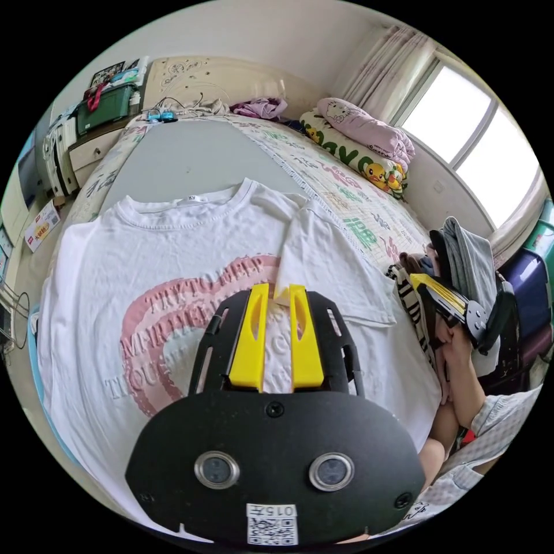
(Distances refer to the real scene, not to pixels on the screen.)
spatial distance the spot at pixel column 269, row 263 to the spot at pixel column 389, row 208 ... 0.86 metres.
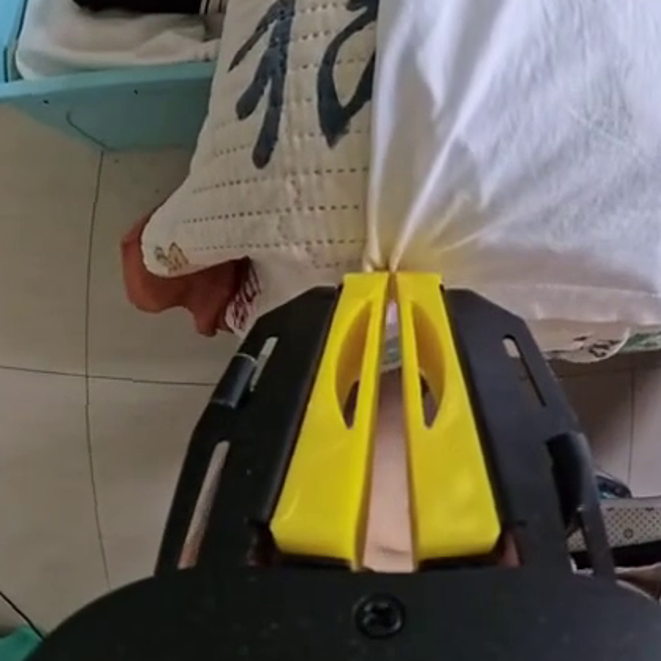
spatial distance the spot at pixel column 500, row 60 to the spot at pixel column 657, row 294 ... 0.12 metres.
